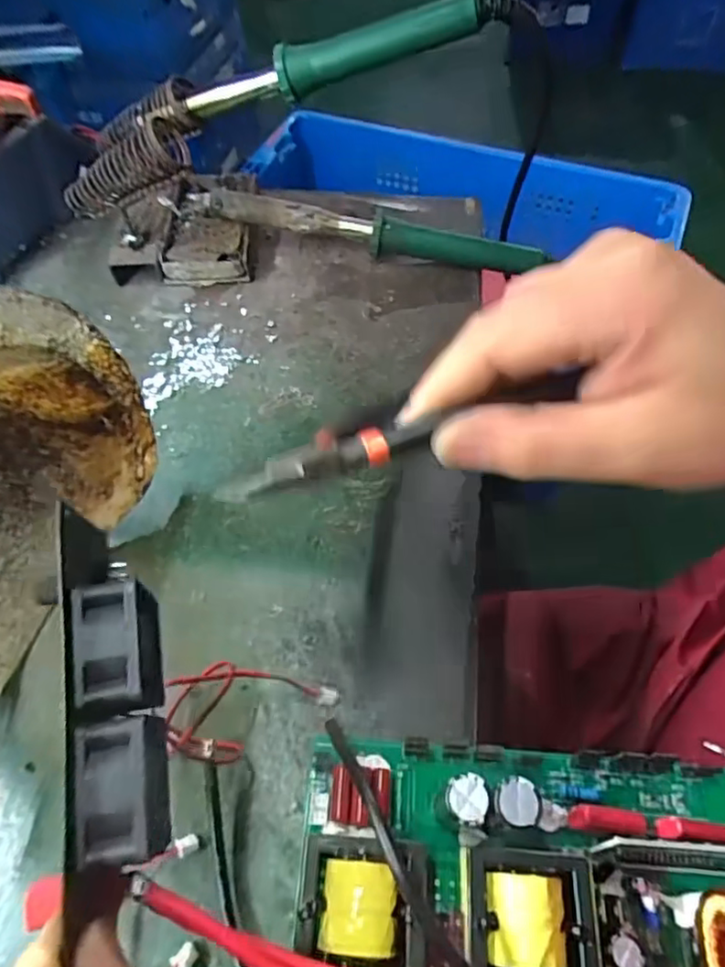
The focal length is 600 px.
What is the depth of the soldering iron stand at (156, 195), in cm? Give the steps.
Opposite edges: (175, 77), (175, 286)
Real size ≈ 14.9 cm
Size in the image = 286 - 77 = 209 px
Distance from the camera = focal length * real size / size in the image = 600 * 14.9 / 209 = 42.8 cm
